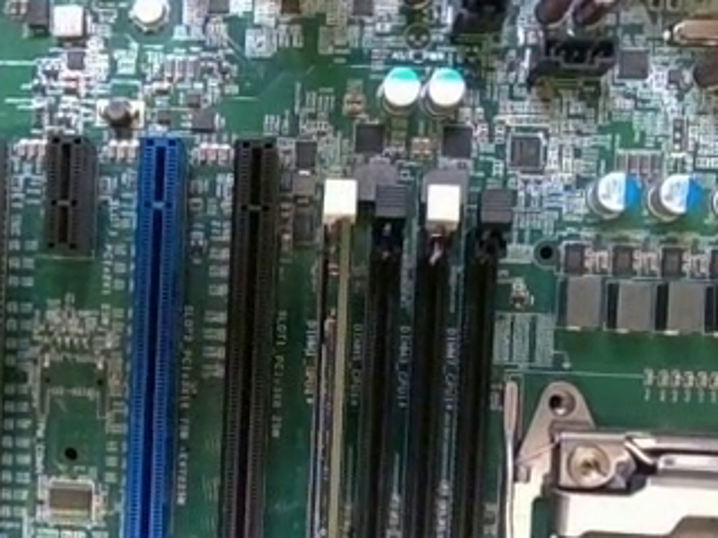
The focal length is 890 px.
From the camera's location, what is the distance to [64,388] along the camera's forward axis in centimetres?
19.2

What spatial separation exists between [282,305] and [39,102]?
0.071 meters

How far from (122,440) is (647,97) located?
13.6 centimetres

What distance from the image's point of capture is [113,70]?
0.651 ft

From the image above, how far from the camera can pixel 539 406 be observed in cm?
19.4

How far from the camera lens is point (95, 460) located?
19.1 centimetres

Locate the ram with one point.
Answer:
(331,471)

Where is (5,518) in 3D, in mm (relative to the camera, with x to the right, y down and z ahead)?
(-80, 57, 189)

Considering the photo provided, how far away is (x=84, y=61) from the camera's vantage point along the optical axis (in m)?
0.198

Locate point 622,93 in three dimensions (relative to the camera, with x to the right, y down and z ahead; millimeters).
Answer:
(55, -37, 202)

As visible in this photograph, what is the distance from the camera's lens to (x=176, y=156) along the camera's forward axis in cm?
18.8

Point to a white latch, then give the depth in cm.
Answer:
(343, 201), 17.9 cm

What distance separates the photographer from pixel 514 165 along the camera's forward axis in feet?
0.655

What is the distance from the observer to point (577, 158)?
0.658 ft

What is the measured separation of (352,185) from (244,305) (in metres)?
0.034
